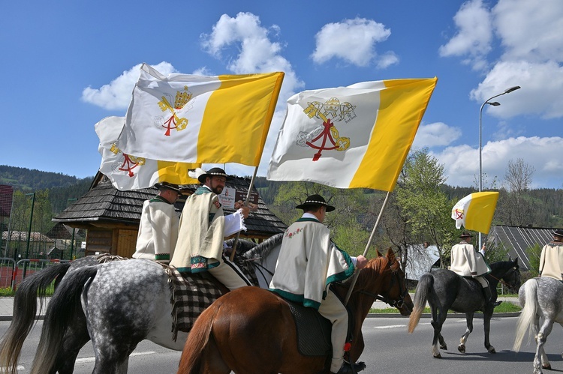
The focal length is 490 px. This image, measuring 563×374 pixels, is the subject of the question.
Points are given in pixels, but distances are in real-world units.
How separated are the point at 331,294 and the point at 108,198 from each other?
53.3ft

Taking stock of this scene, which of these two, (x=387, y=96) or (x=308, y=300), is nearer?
(x=308, y=300)

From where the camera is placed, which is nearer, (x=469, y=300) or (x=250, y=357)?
(x=250, y=357)

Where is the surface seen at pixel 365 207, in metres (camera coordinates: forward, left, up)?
(41.75, -7.17, -1.72)

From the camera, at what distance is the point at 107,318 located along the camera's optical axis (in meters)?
4.92

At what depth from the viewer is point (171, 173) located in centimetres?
746

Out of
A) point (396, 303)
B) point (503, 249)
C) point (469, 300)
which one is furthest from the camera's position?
point (503, 249)

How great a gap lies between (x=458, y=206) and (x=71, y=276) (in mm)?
10155

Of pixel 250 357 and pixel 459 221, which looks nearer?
pixel 250 357

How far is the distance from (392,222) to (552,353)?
27.5 meters

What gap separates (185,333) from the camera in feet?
17.6

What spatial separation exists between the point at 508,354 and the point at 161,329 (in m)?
8.68

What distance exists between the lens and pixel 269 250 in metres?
6.50

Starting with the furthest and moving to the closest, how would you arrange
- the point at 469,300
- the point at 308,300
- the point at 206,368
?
the point at 469,300 → the point at 308,300 → the point at 206,368

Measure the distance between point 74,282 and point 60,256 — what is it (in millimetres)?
33365

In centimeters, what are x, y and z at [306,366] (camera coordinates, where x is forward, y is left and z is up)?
(460, -24, -168)

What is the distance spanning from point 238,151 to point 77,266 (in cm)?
257

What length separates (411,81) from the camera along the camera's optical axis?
6.44 m

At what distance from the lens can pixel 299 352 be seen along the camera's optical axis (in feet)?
14.7

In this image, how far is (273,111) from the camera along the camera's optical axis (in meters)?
6.73

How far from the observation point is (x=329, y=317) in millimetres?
4914

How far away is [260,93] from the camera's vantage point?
22.2 feet

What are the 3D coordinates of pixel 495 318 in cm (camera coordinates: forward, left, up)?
(1908, -832, -513)
